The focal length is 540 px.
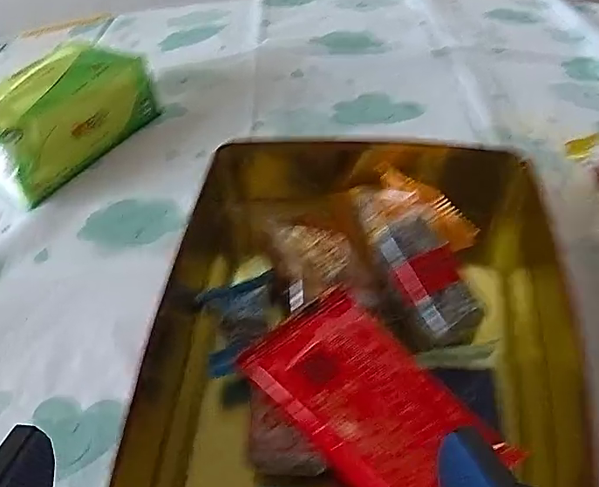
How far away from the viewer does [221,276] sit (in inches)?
11.22

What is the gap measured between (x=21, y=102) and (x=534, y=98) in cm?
39.3

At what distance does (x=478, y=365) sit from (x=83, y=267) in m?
0.229

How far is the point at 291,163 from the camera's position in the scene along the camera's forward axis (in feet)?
0.984

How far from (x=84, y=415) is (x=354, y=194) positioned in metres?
0.185

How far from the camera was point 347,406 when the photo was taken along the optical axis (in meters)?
0.198

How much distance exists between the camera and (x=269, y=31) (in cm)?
49.9

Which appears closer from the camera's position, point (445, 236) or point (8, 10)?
point (445, 236)

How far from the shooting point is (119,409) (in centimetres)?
24.1

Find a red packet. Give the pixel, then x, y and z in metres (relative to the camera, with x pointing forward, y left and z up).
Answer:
(354,418), at (0.194, -0.021, -0.065)

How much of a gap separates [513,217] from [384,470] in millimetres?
176

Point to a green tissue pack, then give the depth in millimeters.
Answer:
[66, 118], 345 millimeters

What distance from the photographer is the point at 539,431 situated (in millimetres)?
219

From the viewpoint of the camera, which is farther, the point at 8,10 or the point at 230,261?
the point at 8,10

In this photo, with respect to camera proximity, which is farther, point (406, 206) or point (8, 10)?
point (8, 10)

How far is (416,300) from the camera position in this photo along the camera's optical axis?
231 millimetres

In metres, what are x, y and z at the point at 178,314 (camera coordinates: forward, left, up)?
(0.236, 0.054, -0.032)

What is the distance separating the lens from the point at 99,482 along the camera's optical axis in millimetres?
215

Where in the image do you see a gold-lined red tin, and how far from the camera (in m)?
(162,340), 0.218 m

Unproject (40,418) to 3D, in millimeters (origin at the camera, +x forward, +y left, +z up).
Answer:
(238, 130, -88)
